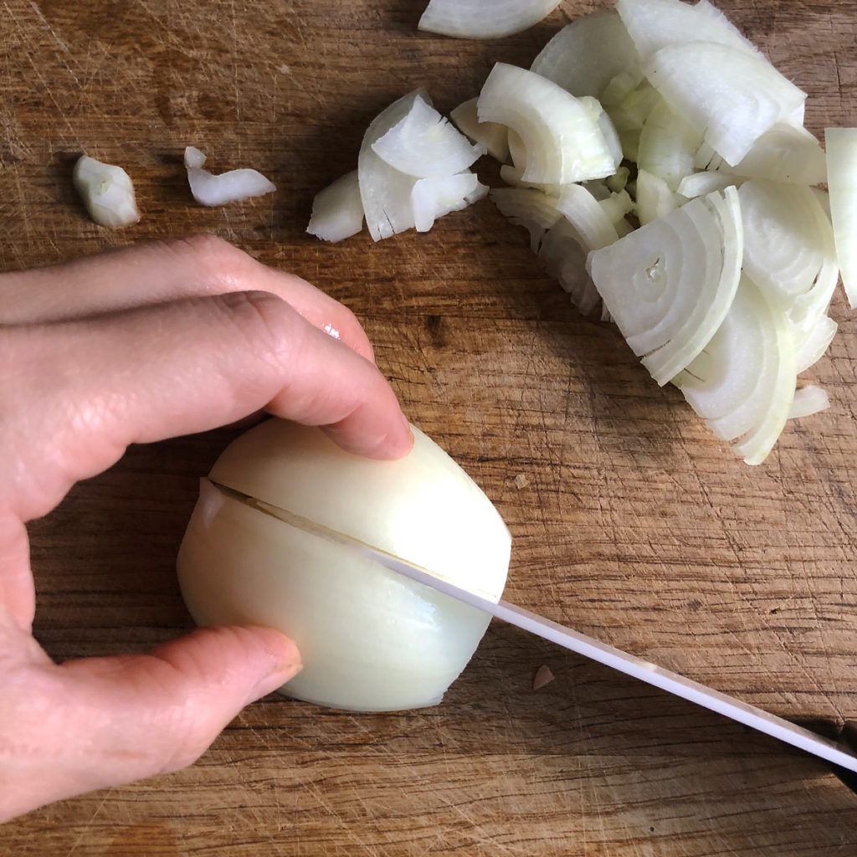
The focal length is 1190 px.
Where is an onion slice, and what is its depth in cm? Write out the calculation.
Position in the image: (673, 280)
Edge pixels: (635, 352), (729, 187)
Size in pixels = √((729 - 635)² + (352 - 187)²) = 190 px
Physical size ≈ 4.4 cm
Depth = focal length · physical size / size in pixels = 1190 · 4.4 / 190 = 27.6 cm
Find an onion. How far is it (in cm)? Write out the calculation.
Position in the image: (335, 583)
Edge pixels: (202, 496), (487, 625)
Size in pixels = √((487 - 202)² + (625 - 496)²) = 313 px
Physical size ≈ 6.7 cm
Depth = focal length · physical size / size in pixels = 1190 · 6.7 / 313 = 25.5 cm
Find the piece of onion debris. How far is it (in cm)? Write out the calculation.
Position in the image: (223, 182)
Edge pixels: (187, 173), (275, 189)
Size in pixels = √((275 - 187)² + (189 - 173)²) = 89 px
Physical size ≈ 2.2 cm
Depth = focal length · physical size / size in pixels = 1190 · 2.2 / 89 = 29.4 cm
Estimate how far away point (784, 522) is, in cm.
28.4
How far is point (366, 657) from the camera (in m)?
0.25
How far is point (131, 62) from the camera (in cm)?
29.7
